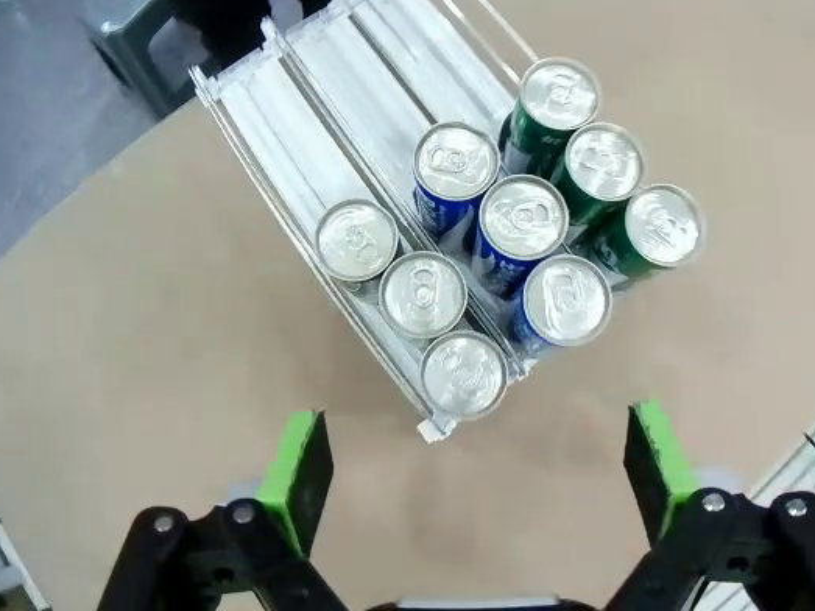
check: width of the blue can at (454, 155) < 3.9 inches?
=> yes
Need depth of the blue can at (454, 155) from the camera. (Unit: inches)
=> Its depth is about 13.0 inches.
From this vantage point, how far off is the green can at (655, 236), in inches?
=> Roughly 12.8 inches.
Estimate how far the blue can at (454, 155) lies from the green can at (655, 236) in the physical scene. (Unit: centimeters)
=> roughly 12.9 centimeters
